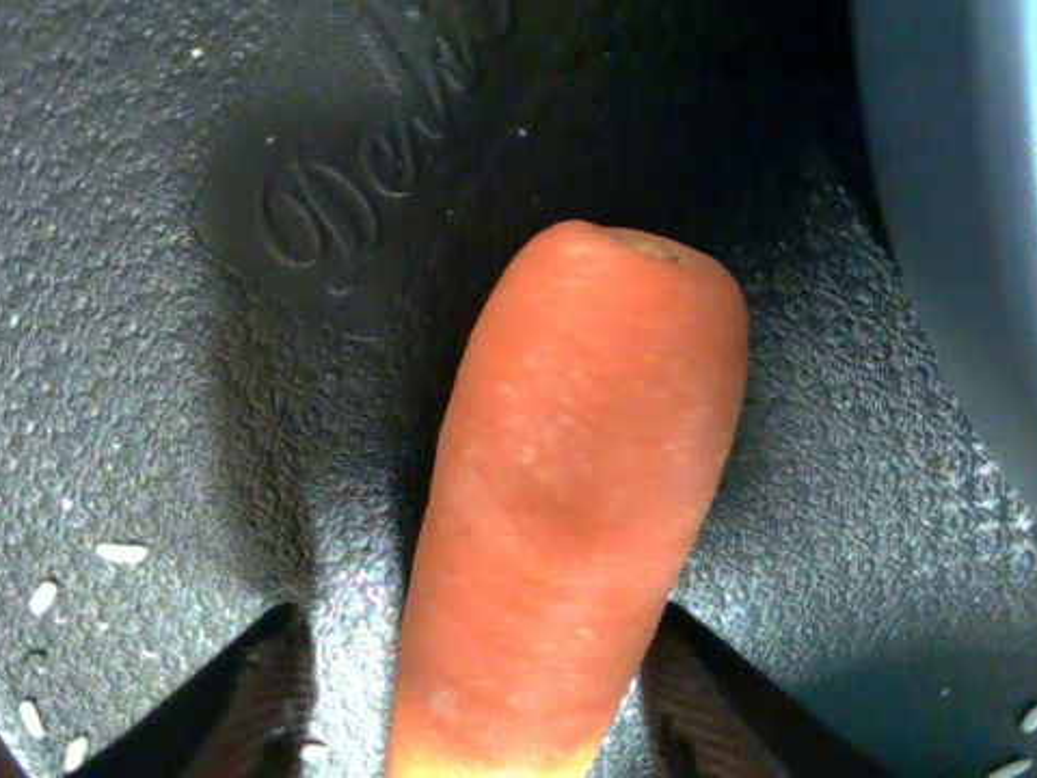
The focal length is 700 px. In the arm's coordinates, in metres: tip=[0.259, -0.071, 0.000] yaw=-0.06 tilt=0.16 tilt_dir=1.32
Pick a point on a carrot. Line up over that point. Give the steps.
Carrot: pixel (588, 431)
Where the gripper would land: (469, 638)
Error right in the image ≈ 0.010 m
Error up in the image ≈ 0.039 m
Image right, in the arm's axes = (cos(yaw), sin(yaw)) = (cos(-0.06), sin(-0.06)) = (0.998, -0.060)
Image up, in the arm's axes = (-sin(yaw), cos(yaw)) = (0.060, 0.998)
Move = error right · image right + error up · image up = 0.010 · (0.998, -0.060) + 0.039 · (0.060, 0.998) = (0.012, 0.038) m
New position = tip + move = (0.259, -0.071) + (0.012, 0.038) = (0.271, -0.033) m
Distance to move = √(0.012² + 0.038²) = 0.040 m
Lined up before the move (within 0.02 m)? 0.040 ≥ 0.02, so no
